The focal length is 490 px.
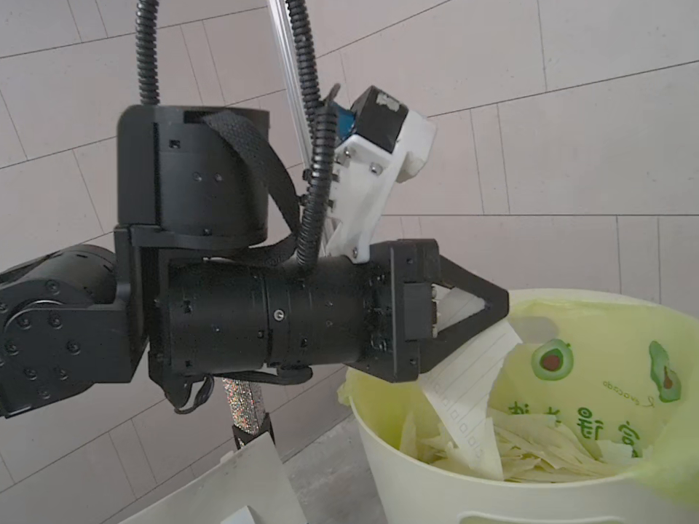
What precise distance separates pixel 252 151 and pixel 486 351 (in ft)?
0.649

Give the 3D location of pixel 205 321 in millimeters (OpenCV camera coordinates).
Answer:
(-74, 29, 239)

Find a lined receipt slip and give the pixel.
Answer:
[469, 395]

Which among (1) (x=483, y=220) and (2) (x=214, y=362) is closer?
(2) (x=214, y=362)

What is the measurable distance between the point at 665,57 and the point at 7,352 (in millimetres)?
555

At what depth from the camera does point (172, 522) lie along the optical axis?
363 mm

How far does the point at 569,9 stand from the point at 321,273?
414mm

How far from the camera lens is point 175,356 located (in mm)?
239

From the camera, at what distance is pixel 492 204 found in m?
0.655

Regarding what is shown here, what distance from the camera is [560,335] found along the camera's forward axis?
488 mm

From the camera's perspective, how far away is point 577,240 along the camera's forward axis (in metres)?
0.593

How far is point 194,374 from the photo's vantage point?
0.820 feet

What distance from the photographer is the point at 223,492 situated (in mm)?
387

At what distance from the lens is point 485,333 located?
327 millimetres

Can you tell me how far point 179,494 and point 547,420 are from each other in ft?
1.179

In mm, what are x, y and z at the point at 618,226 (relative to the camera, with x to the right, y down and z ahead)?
(275, -32, 557)

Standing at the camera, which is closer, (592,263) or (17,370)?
(17,370)

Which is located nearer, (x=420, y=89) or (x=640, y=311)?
(x=640, y=311)
